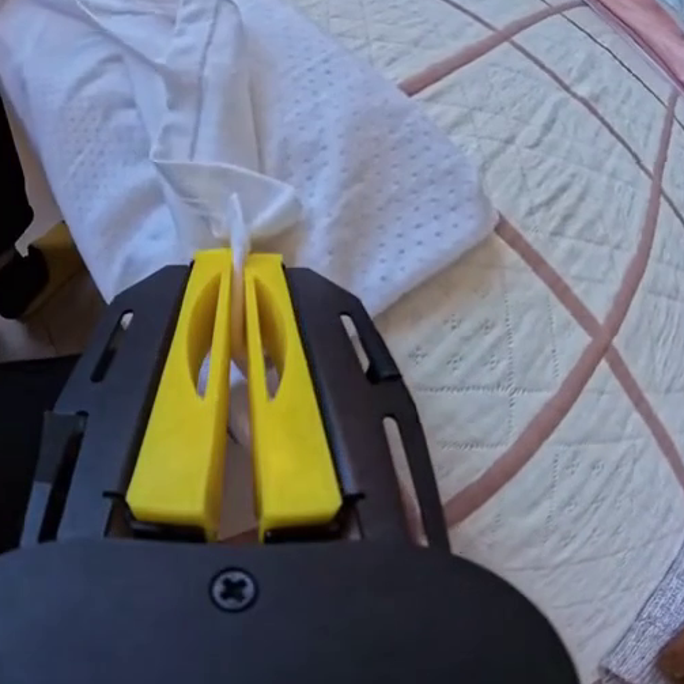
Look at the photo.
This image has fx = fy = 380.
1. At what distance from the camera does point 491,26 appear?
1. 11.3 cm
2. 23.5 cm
2
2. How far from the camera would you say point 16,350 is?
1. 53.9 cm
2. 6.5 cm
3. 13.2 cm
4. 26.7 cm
1
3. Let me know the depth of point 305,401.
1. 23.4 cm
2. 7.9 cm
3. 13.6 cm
2
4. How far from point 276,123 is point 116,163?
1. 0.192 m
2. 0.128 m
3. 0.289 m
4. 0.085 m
4
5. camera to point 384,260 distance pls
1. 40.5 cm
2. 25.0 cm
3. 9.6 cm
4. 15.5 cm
4
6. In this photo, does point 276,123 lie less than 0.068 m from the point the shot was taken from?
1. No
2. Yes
1
